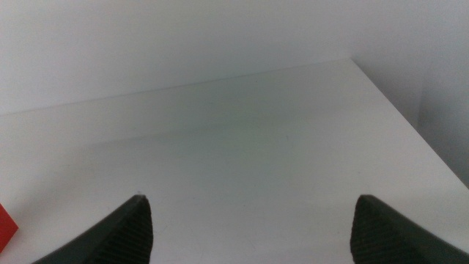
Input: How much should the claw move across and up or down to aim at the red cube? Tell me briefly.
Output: 24.8 centimetres to the left and 14.8 centimetres down, roughly.
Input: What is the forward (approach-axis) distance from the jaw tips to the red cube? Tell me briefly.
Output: Still 19.5 centimetres.
